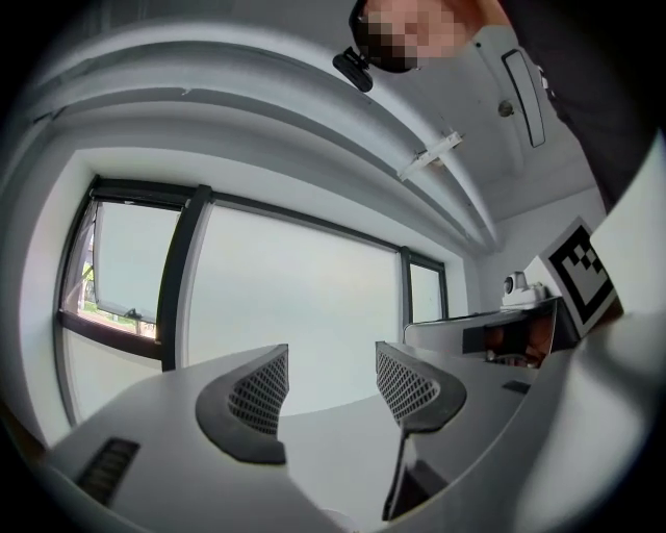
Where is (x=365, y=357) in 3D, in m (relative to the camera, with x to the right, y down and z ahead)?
(0.249, 0.679, 1.083)

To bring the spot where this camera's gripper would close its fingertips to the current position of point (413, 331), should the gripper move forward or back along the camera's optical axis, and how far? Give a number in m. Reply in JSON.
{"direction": "forward", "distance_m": 0.020}

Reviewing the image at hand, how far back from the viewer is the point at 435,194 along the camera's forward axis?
3.107ft

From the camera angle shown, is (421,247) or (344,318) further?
(421,247)

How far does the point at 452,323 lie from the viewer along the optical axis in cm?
10.2

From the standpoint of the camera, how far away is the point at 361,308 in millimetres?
1148

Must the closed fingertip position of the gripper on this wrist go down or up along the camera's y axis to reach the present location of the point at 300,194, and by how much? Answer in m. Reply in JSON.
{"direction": "up", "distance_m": 0.451}

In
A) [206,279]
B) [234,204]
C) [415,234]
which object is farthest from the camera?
[415,234]

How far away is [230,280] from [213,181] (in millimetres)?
536

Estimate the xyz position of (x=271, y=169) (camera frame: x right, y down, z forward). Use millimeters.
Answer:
(-280, -450, 619)

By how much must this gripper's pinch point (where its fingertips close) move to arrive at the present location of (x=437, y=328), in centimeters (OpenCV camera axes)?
(7.8, -0.4, 0.1)

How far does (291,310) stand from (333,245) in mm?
542

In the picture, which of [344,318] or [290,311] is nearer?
[290,311]

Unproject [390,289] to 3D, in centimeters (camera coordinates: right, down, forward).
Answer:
(51.8, 19.6, 135.1)

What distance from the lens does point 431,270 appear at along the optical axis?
1.708m

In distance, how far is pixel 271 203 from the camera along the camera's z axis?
0.872 metres

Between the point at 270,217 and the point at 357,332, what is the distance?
0.991m

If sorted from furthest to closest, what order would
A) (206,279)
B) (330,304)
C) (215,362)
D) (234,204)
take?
(330,304) → (234,204) → (206,279) → (215,362)

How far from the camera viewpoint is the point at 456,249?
1.584m

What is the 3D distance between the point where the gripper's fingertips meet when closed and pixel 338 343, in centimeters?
99.8

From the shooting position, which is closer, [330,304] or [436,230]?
[330,304]

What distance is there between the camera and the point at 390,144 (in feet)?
2.144

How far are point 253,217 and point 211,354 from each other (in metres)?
0.806

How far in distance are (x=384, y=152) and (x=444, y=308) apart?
187.8 centimetres

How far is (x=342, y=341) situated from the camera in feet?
3.325

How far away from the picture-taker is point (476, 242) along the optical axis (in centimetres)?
174.4

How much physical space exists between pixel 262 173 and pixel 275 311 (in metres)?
0.720
